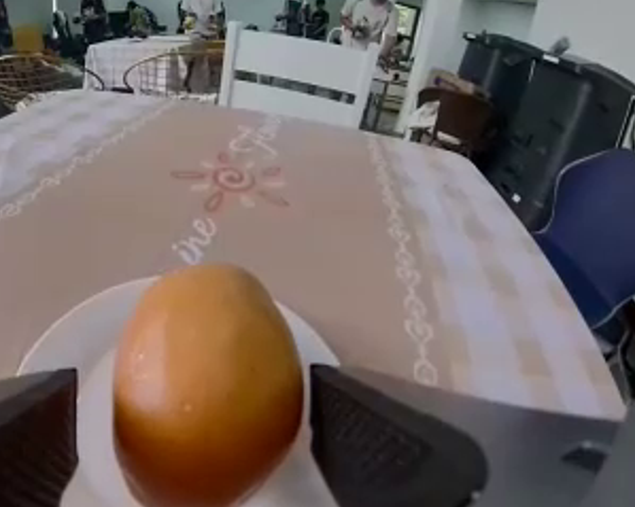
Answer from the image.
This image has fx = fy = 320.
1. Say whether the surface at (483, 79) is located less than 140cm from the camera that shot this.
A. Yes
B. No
B. No
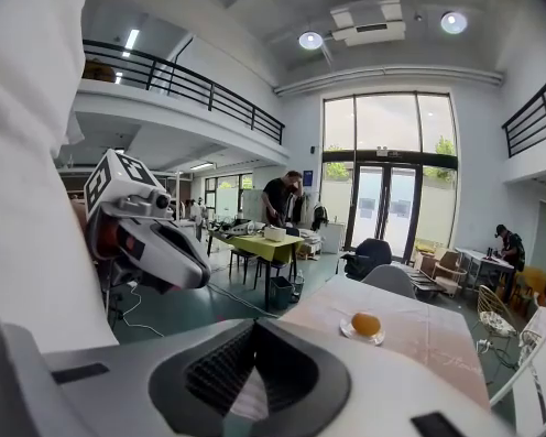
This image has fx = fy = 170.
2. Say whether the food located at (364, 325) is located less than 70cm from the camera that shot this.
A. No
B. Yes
B. Yes
